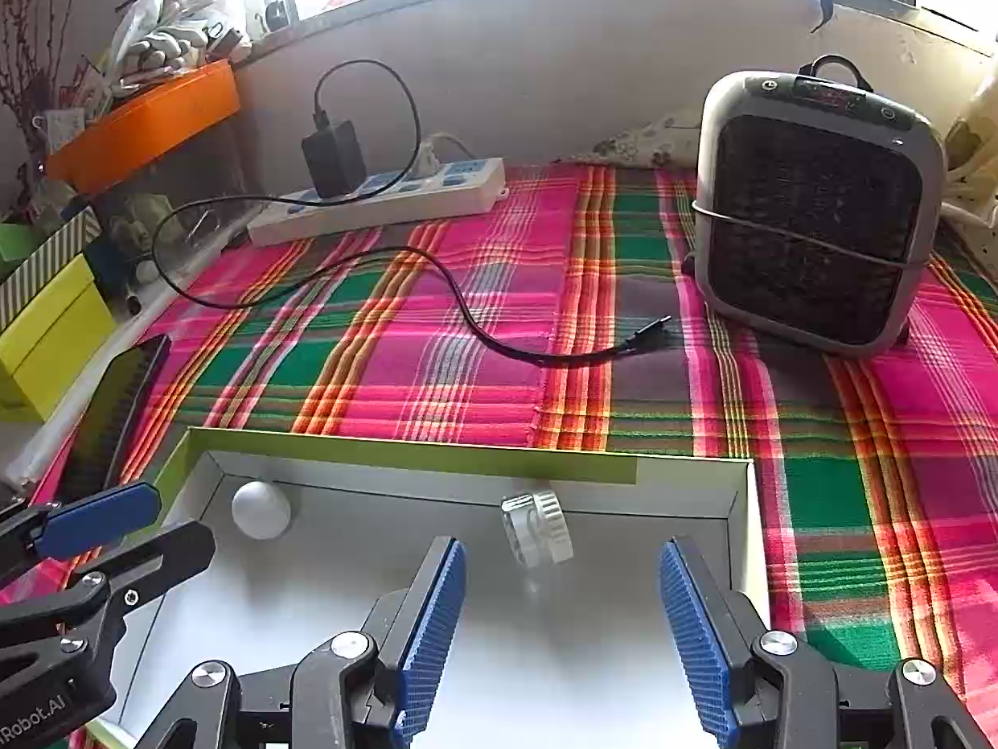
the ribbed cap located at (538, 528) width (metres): 0.019
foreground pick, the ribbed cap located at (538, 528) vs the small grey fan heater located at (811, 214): ribbed cap
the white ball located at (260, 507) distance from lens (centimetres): 17.0
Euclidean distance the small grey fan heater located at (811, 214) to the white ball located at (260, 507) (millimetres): 260
